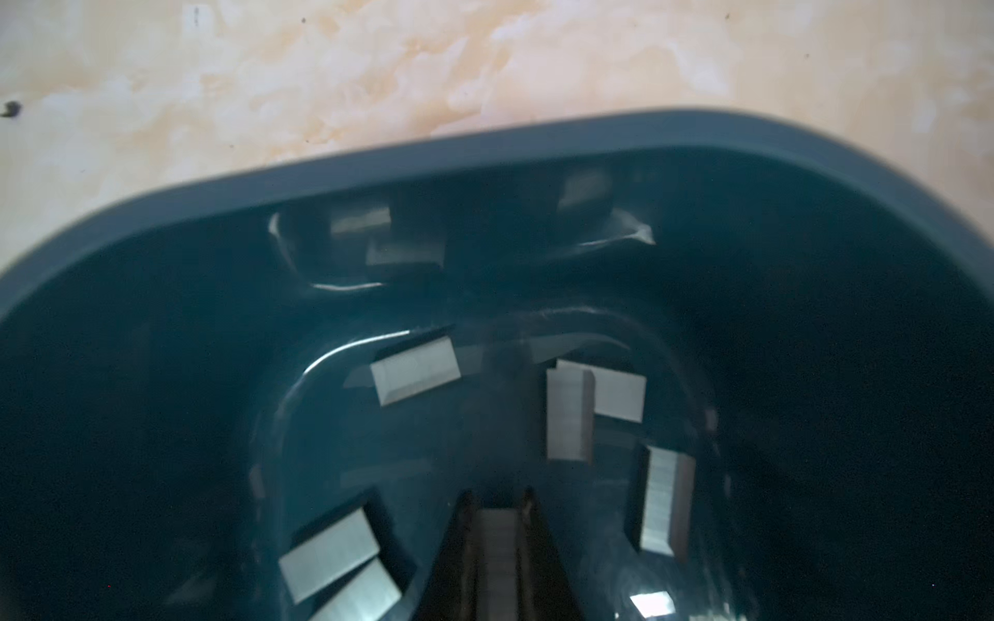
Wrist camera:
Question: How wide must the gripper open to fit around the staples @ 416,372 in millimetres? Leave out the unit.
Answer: 13

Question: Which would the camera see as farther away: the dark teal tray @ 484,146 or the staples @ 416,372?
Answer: staples

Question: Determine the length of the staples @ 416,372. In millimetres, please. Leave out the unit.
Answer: 26

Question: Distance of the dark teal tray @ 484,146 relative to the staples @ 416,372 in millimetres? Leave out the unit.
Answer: 73

